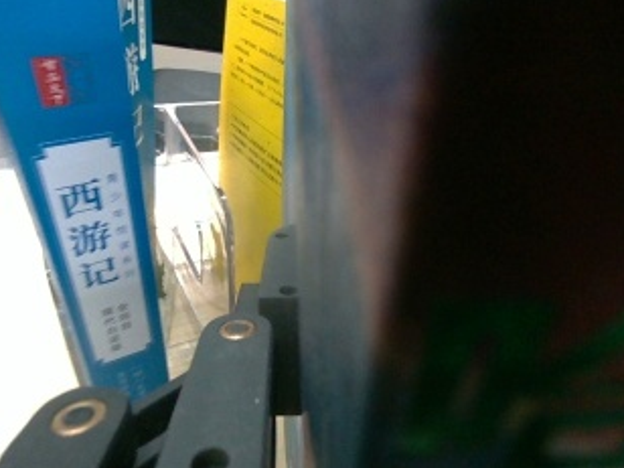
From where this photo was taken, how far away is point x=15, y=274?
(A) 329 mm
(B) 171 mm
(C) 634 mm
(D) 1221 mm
A
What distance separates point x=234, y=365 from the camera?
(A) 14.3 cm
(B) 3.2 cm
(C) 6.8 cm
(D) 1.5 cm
C
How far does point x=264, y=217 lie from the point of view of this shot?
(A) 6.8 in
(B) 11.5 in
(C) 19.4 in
B
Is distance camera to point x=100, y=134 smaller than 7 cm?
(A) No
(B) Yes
A
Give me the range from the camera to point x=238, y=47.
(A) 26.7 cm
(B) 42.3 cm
A
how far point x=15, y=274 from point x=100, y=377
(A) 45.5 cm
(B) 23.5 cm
B
